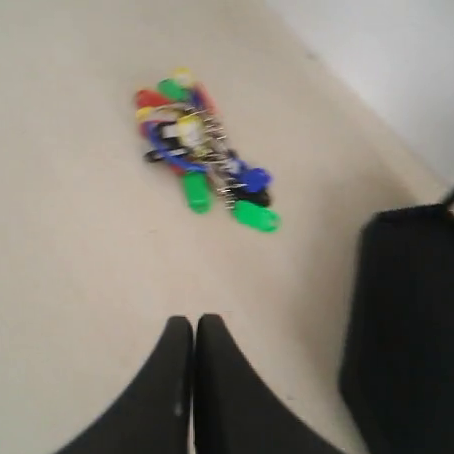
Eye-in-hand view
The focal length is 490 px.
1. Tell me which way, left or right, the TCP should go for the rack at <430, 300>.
right
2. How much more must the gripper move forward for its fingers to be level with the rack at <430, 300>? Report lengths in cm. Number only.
30.5
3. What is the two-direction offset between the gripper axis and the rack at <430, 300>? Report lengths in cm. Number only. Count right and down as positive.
22.0, 16.2
